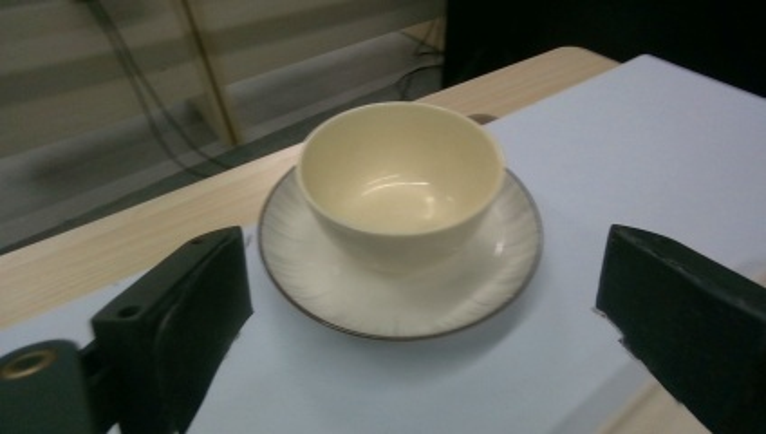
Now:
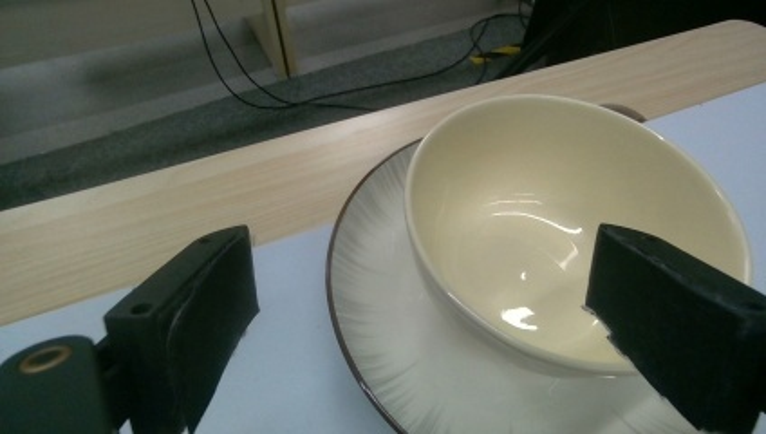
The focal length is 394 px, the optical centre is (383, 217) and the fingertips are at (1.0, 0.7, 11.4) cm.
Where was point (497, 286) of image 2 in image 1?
[386, 220]
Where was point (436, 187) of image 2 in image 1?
[323, 176]
